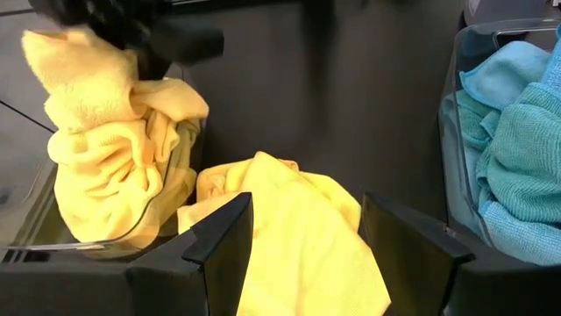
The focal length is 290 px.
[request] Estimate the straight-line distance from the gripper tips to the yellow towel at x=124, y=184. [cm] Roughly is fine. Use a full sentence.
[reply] Right now, the yellow towel at x=124, y=184 is 25 cm from the gripper tips.
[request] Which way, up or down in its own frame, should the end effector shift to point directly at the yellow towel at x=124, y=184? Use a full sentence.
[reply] In the gripper's frame, the vertical direction toward the yellow towel at x=124, y=184 is down.
